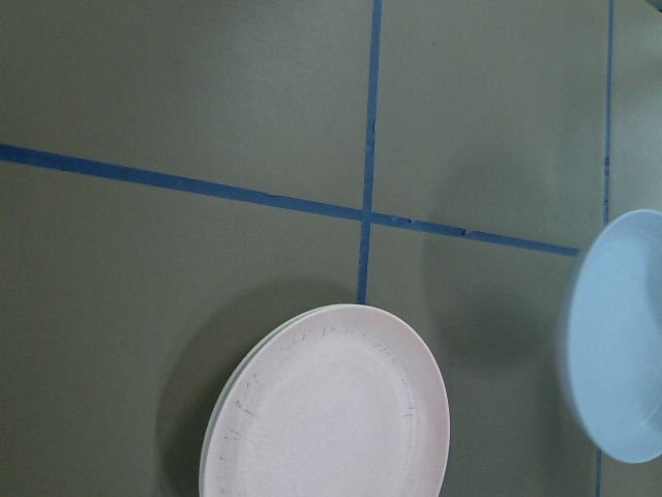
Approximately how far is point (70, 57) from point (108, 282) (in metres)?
0.148

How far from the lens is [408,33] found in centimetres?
46.4

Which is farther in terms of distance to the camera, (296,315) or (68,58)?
(296,315)

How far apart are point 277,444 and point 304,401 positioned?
1.47 inches

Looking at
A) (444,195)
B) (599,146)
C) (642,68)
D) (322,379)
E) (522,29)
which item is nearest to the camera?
(322,379)

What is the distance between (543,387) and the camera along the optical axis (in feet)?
1.824

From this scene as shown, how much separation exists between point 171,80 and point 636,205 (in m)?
0.642

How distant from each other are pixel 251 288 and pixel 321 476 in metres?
0.160

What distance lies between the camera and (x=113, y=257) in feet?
1.054

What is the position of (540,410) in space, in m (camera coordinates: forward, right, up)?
(0.552, 0.240, -0.183)

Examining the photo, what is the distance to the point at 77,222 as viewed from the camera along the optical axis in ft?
1.019

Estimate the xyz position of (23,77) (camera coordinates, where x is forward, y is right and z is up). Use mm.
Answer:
(297, -192, 108)

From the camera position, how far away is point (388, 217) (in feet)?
1.458

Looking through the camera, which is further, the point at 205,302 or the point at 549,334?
the point at 549,334

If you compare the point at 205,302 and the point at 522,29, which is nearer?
the point at 205,302

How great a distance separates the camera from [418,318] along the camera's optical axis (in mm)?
460

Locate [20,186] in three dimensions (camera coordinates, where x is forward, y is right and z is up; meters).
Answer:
(0.295, -0.191, 0.040)

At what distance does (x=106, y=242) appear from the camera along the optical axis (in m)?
0.319

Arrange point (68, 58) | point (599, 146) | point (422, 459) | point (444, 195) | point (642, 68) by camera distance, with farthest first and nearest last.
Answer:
1. point (642, 68)
2. point (599, 146)
3. point (444, 195)
4. point (422, 459)
5. point (68, 58)

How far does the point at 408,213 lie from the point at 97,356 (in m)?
0.287

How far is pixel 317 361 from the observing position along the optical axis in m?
0.384

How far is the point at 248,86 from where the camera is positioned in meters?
0.376

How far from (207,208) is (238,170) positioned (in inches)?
1.55
